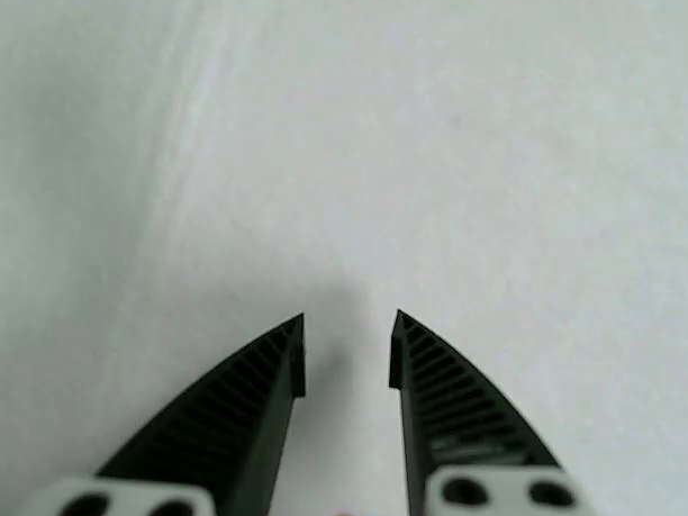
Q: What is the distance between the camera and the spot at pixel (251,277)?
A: 16.1 centimetres
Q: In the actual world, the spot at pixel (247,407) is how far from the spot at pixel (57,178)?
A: 12.0 centimetres
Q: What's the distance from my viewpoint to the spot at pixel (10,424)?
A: 15.8 centimetres
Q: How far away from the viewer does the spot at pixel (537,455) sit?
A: 8.2 centimetres
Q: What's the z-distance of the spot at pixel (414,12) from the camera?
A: 17.0 centimetres
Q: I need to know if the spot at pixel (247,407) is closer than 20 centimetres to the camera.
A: yes
